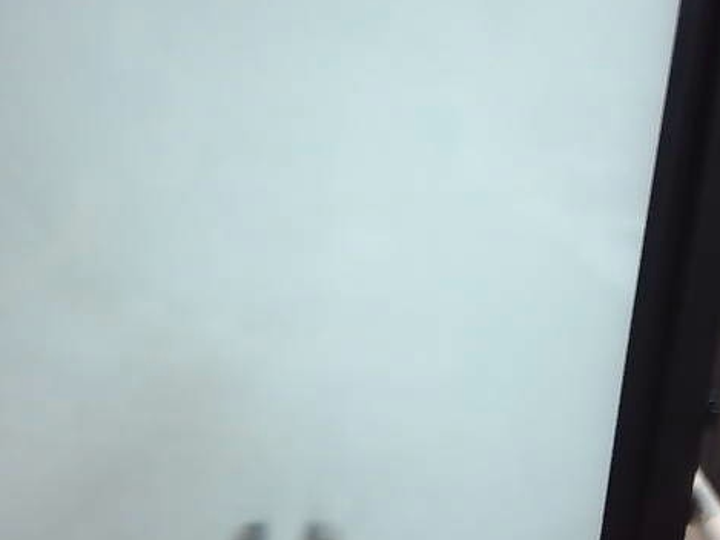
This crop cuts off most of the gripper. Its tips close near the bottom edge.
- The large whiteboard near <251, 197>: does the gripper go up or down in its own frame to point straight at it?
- You'd move down.
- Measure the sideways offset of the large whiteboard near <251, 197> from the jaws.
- It's 4.6 cm to the left.
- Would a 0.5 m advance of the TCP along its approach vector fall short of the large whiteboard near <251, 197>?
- no
